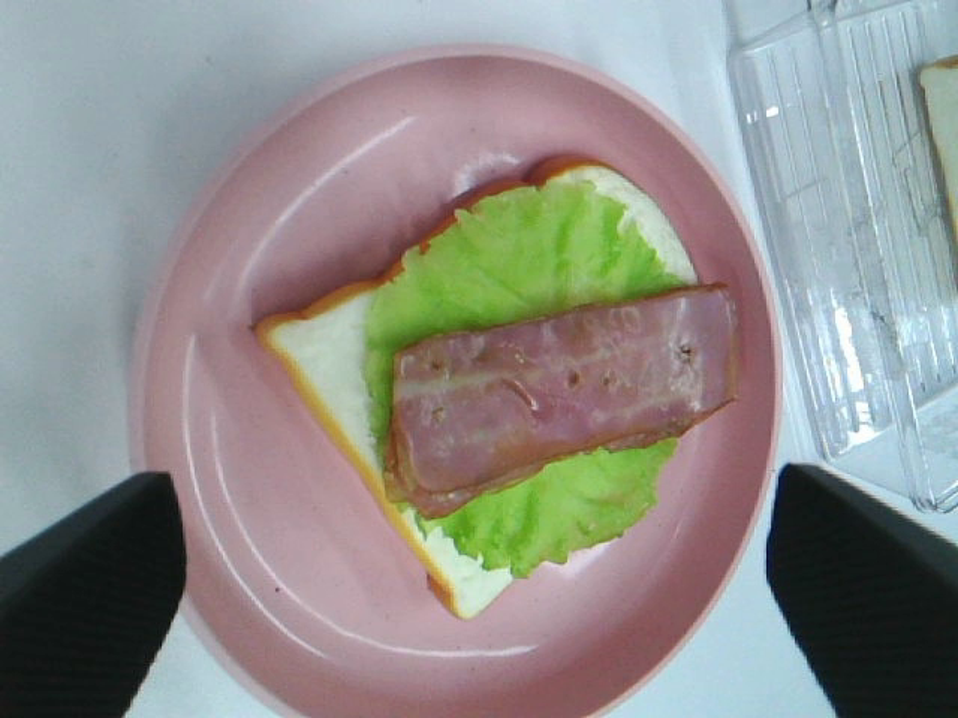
Question: A horizontal line sweeps up the photo from the bottom edge. Which of the bacon or the lettuce leaf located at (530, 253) does it touch first?
Answer: the bacon

Question: Which of the lettuce leaf or the bacon leaves more empty space between itself and the bottom of the image?
Answer: the lettuce leaf

